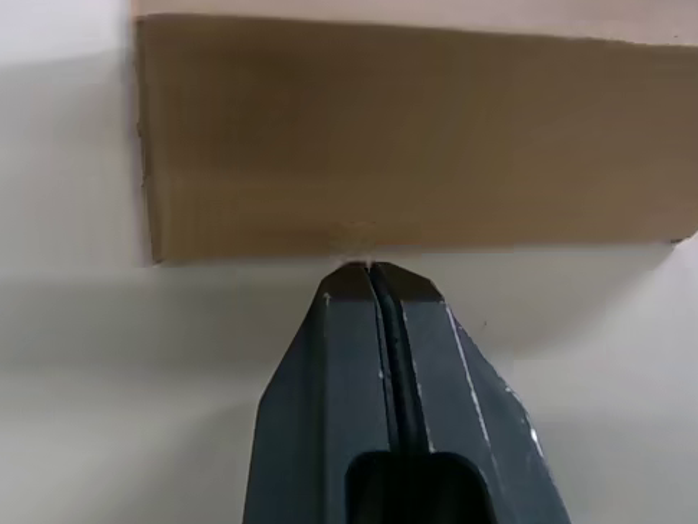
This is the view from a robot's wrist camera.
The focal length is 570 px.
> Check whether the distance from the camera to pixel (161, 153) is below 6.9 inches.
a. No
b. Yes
b
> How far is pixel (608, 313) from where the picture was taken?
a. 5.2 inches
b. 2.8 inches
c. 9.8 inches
a
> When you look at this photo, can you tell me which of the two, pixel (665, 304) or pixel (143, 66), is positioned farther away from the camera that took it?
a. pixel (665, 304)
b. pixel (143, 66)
a
